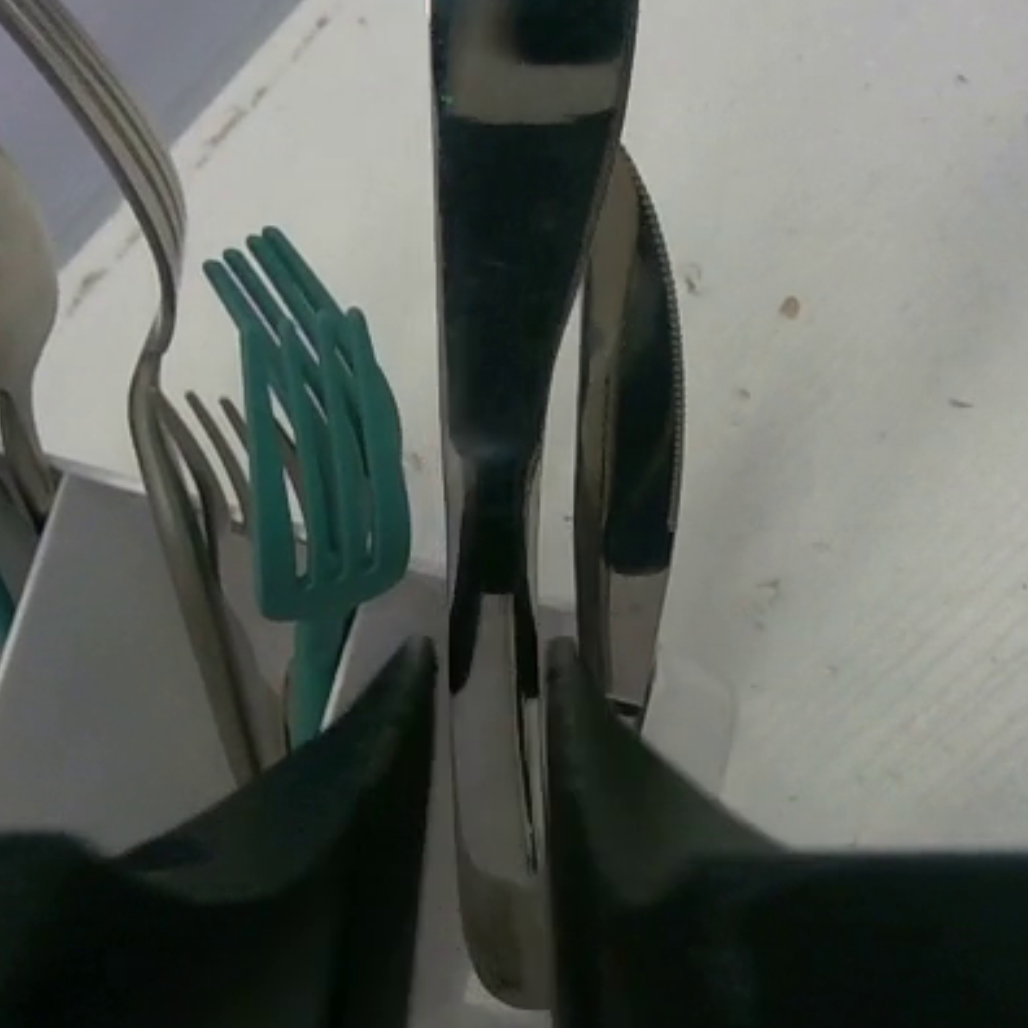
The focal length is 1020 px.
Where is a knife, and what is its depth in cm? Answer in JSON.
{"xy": [629, 465], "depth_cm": 13.5}
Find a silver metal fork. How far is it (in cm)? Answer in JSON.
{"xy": [29, 11], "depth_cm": 11.4}
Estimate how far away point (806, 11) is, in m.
0.266
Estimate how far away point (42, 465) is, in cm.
16.8
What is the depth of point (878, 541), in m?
0.230
